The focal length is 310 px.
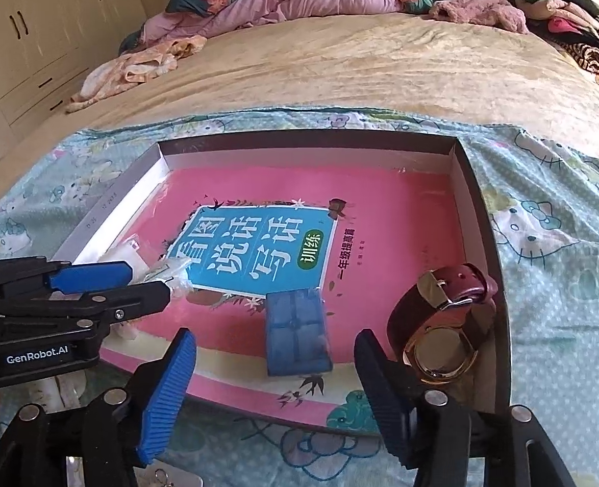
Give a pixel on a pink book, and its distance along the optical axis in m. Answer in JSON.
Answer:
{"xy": [400, 208], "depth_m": 0.229}

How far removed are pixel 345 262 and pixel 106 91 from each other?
39.73 inches

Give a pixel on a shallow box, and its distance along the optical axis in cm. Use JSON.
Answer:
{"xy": [472, 189], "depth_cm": 19.2}

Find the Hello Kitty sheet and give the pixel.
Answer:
[584,310]

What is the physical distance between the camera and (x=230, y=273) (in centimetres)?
20.6

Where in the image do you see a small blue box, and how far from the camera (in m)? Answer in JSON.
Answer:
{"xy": [297, 333], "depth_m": 0.144}

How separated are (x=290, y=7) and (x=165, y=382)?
1.445m

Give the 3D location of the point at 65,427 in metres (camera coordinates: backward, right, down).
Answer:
(-0.054, -0.061, 0.048)

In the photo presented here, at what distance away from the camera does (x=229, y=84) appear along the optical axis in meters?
0.511

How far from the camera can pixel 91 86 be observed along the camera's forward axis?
79.6 cm

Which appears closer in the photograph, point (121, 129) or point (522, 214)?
point (522, 214)

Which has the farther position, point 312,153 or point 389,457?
point 312,153

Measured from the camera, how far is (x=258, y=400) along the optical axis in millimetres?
145

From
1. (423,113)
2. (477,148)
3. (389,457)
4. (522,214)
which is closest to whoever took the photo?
(389,457)

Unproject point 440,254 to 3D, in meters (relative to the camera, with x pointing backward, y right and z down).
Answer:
(-0.194, 0.094, 0.007)

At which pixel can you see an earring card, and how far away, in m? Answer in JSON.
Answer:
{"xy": [171, 486], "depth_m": 0.109}

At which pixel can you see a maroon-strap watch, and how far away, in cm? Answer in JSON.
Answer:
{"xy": [444, 325], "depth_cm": 15.4}

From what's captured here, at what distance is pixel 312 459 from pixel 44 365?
0.125m

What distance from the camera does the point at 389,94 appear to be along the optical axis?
391mm

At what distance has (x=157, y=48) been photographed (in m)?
0.882

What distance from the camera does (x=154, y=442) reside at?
0.062m

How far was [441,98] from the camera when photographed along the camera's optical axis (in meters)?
0.372
